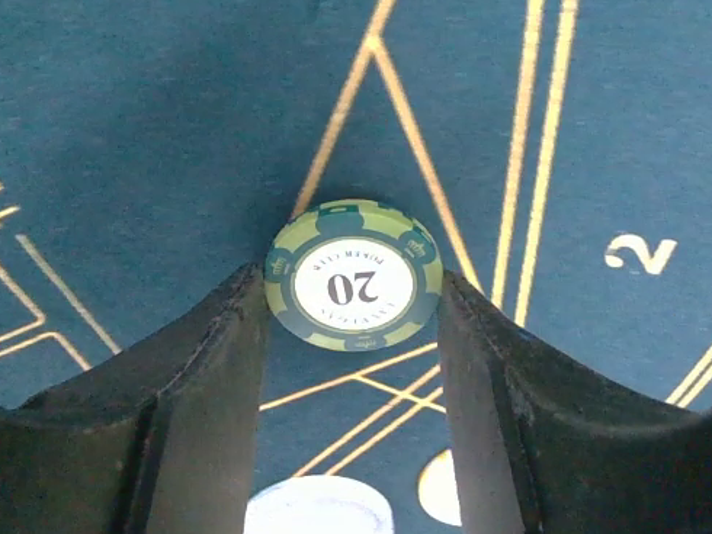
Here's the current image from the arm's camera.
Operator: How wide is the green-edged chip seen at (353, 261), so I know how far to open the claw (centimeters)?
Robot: Around 3.9 centimeters, I'd say.
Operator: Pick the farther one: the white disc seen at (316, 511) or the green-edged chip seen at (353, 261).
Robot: The white disc is the farther one.
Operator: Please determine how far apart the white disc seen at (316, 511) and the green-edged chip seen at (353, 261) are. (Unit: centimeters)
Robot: Close to 11.0 centimeters.
